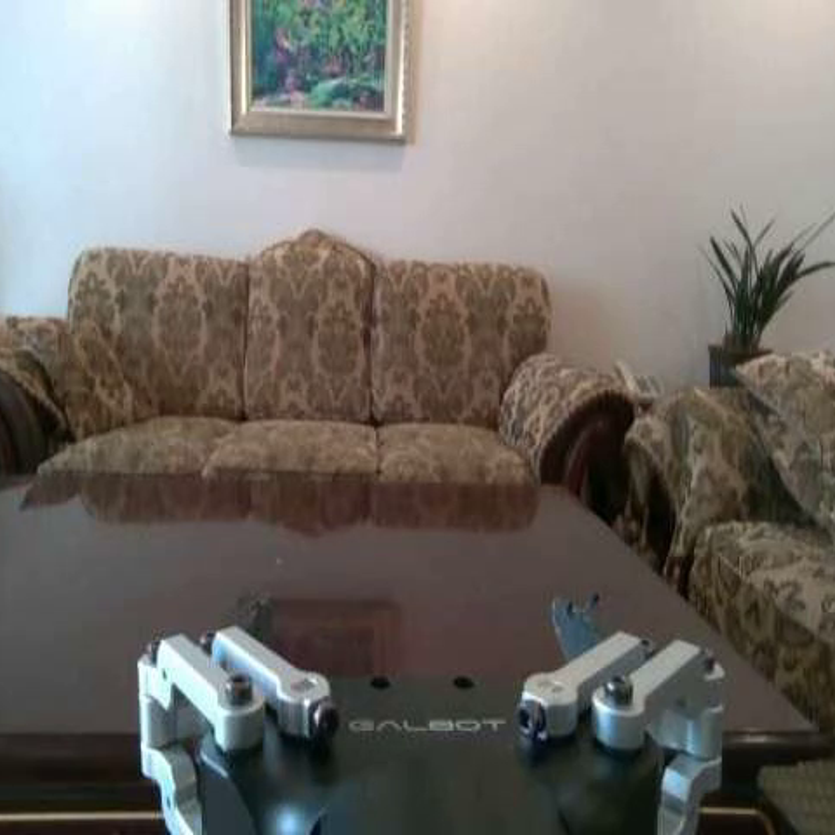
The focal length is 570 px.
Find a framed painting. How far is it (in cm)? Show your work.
Position in the image: (317, 65)
Edges: (232, 71), (407, 71)
Size in pixels = 407 - 232 = 175 px
Physical size ≈ 79.5 cm
Depth = focal length · physical size / size in pixels = 570 · 79.5 / 175 = 258.9 cm
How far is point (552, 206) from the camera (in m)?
2.691
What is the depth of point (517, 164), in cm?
266.2
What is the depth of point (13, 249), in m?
2.653
